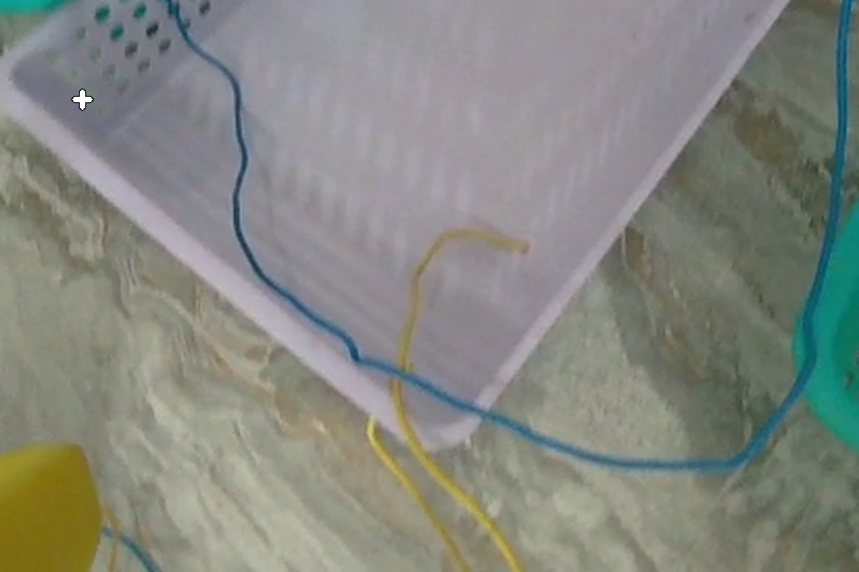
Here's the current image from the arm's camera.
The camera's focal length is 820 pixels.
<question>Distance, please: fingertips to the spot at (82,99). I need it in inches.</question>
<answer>14.2</answer>
